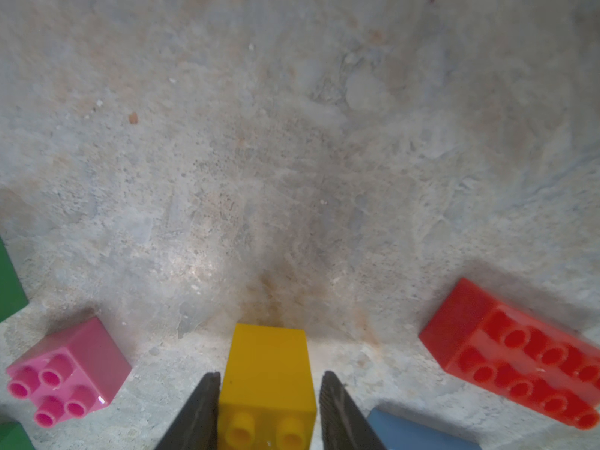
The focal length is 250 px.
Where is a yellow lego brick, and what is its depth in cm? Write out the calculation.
Position in the image: (268, 407)
Endpoints: (222, 387), (313, 387)
Size in the image = 313 - 222 = 91 px
True size ≈ 2.9 cm
Depth = focal length · true size / size in the image = 250 · 2.9 / 91 = 8.0 cm
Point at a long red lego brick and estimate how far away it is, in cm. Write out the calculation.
Position in the image: (488, 342)
Endpoints: (509, 398), (547, 324)
Size in the image = √((547 - 509)² + (398 - 324)²) = 83 px
True size ≈ 3.1 cm
Depth = focal length · true size / size in the image = 250 · 3.1 / 83 = 9.3 cm
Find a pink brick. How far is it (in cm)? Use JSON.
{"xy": [71, 374], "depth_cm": 10.4}
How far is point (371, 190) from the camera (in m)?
0.096
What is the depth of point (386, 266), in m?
0.105
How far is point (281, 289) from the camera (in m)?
0.110
